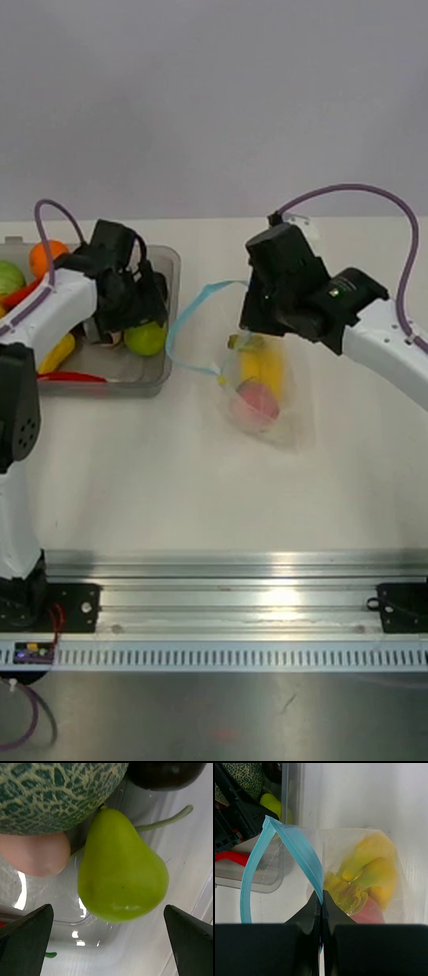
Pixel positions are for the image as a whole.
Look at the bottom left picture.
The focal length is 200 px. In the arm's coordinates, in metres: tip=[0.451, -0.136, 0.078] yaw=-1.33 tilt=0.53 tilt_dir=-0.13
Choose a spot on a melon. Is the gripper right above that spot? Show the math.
Melon: pixel (26, 793)
Going straight down, the gripper lands at: (110, 911)
Error right in the picture: about -0.042 m
Error up in the picture: about 0.077 m
Picture right, in the arm's axes = (cos(yaw), sin(yaw)) = (cos(-1.33), sin(-1.33)) = (0.238, -0.971)
Picture up, in the arm's axes = (-sin(yaw), cos(yaw)) = (0.971, 0.238)
Move = error right * picture right + error up * picture up = -0.042 * (0.238, -0.971) + 0.077 * (0.971, 0.238) = (0.065, 0.059) m
New position = tip + move = (0.451, -0.136) + (0.065, 0.059) = (0.516, -0.077) m
Length of the move = sqrt(0.065^2 + 0.059^2) = 0.088 m
Lined up (within 0.02 m)? 0.088 >= 0.02, so no
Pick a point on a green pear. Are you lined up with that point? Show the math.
Green pear: pixel (121, 868)
Going straight down, the gripper lands at: (110, 911)
Error right in the picture: about 0.008 m
Error up in the picture: about 0.033 m
Picture right, in the arm's axes = (cos(yaw), sin(yaw)) = (cos(-1.33), sin(-1.33)) = (0.238, -0.971)
Picture up, in the arm's axes = (-sin(yaw), cos(yaw)) = (0.971, 0.238)
Move = error right * picture right + error up * picture up = 0.008 * (0.238, -0.971) + 0.033 * (0.971, 0.238) = (0.034, 0.000) m
New position = tip + move = (0.451, -0.136) + (0.034, 0.000) = (0.485, -0.136) m
Length of the move = sqrt(0.034^2 + 0.000^2) = 0.034 m
Lined up (within 0.02 m)? 0.034 >= 0.02, so no
